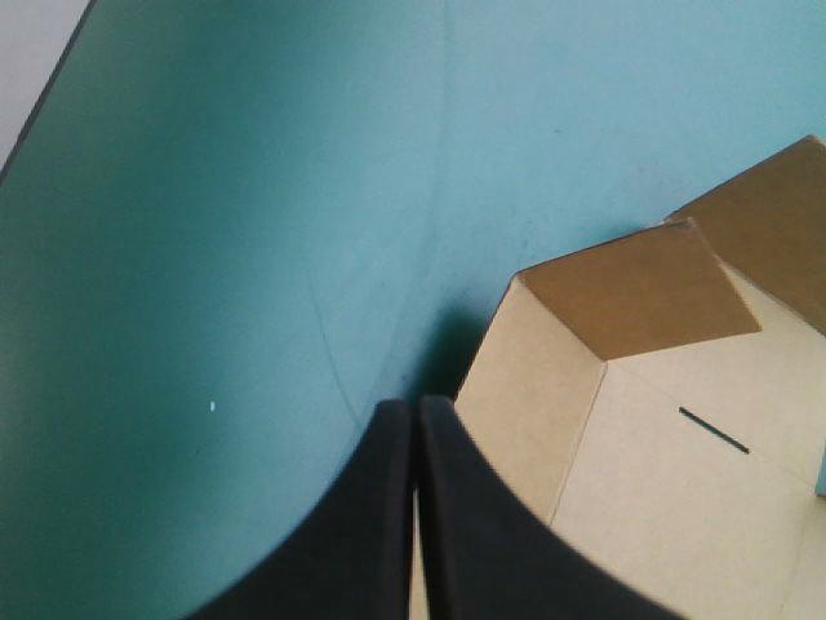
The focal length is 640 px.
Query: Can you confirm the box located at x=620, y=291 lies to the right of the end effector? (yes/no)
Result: yes
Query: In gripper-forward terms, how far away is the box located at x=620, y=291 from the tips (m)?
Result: 0.196 meters
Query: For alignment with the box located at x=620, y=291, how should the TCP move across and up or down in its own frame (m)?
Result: right: 0.106 meters; down: 0.048 meters
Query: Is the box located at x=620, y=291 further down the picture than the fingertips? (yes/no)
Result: no
